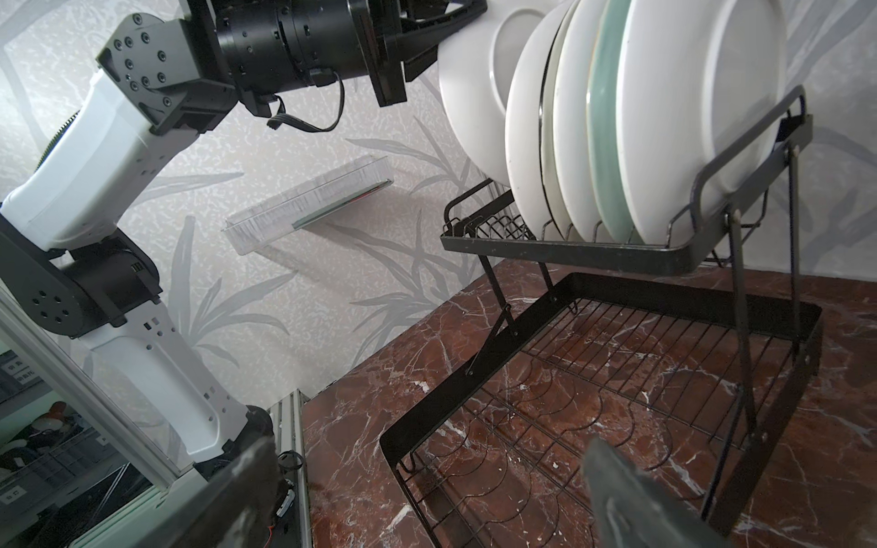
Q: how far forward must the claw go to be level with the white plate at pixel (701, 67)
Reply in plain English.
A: The white plate at pixel (701, 67) lies ahead of the gripper tips, along the gripper axis, by 131 millimeters.
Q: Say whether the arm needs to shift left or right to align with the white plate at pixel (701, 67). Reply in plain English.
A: To center on the white plate at pixel (701, 67), the arm must translate right.
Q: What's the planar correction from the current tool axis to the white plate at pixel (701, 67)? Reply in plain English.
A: The sideways and vertical offset from the gripper's axis to the white plate at pixel (701, 67) is 144 millimeters to the right and 107 millimeters up.
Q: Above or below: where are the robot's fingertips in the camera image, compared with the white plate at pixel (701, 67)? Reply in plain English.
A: In the camera image, the robot's fingertips are below the white plate at pixel (701, 67).
